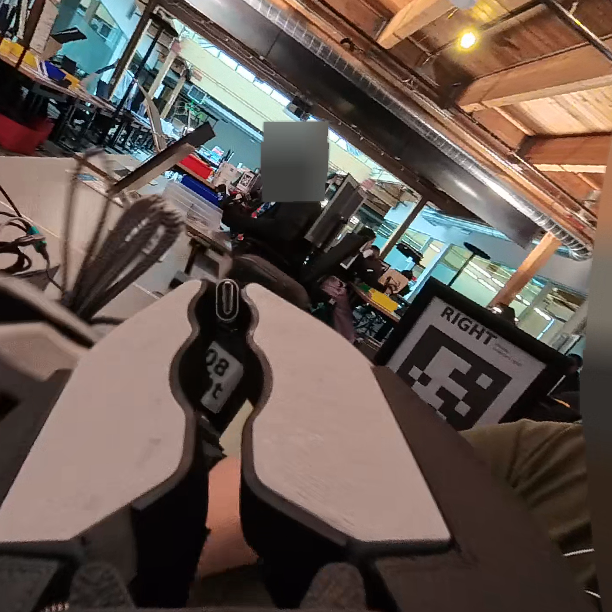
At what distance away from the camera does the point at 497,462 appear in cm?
44.1

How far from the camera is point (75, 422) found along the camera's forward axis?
3.01 inches

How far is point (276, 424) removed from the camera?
0.081 m

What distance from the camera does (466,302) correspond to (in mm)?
837

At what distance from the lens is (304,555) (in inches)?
2.69

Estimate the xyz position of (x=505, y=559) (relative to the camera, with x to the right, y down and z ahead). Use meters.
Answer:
(0.025, 0.033, 0.066)

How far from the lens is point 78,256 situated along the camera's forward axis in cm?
86.4

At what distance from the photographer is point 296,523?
0.067m

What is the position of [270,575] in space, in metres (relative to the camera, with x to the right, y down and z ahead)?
(-0.032, 0.232, 0.397)

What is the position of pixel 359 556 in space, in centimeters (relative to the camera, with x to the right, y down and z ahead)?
(0.7, 3.4, 6.4)

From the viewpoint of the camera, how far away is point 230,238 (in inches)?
88.56

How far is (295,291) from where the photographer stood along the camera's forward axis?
0.775 ft

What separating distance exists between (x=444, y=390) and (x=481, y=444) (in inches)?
15.29
